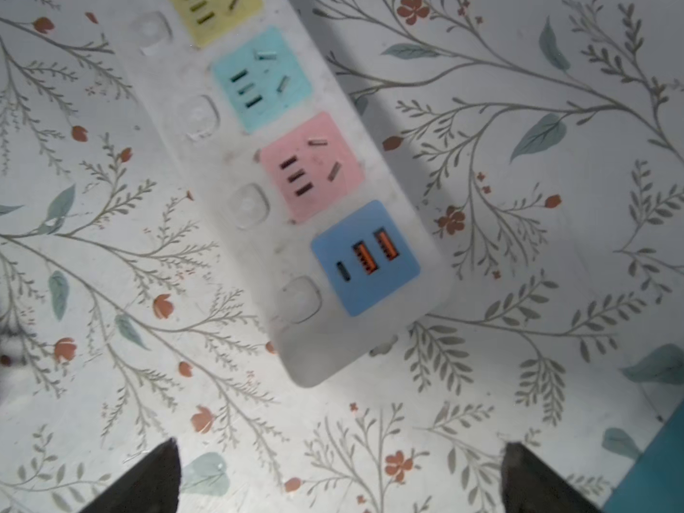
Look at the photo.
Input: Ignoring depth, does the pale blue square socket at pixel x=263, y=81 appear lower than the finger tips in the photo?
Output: No.
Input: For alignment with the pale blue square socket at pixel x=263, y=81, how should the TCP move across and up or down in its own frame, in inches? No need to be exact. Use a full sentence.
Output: Getting the TCP in line with the pale blue square socket at pixel x=263, y=81 takes 1 inch to the left and 4 inches up.
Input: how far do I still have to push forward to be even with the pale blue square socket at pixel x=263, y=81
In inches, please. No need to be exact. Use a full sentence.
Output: Depth-wise, along the approach, the pale blue square socket at pixel x=263, y=81 lies in front of the fingers by 4 inches.
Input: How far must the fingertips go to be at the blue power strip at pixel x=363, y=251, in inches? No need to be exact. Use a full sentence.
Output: The gap from the gripper tips to the blue power strip at pixel x=363, y=251 is around 3 inches.
